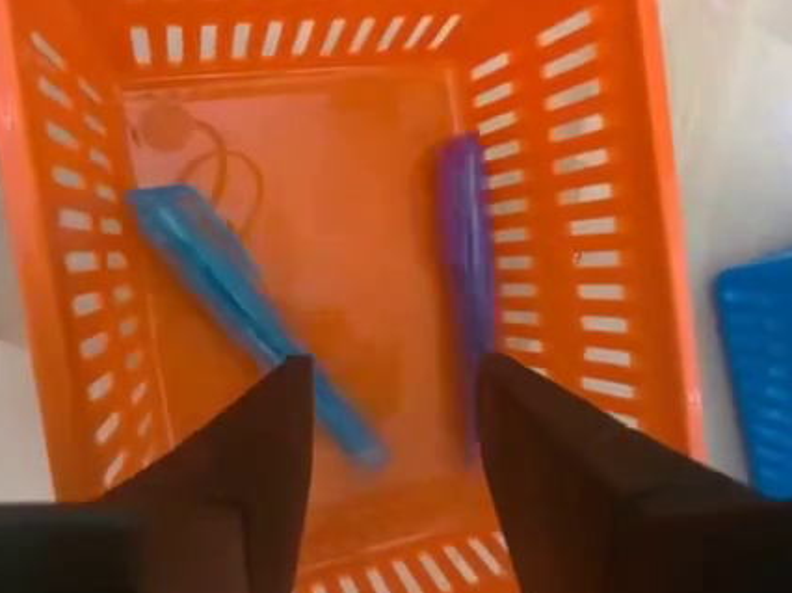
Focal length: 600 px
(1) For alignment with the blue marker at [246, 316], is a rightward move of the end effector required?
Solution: No.
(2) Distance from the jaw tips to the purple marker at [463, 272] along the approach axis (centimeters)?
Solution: Roughly 5.1cm.
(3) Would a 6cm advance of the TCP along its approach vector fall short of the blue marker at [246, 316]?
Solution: No.
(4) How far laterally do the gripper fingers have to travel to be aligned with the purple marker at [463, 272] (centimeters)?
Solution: Right by 2.0cm.
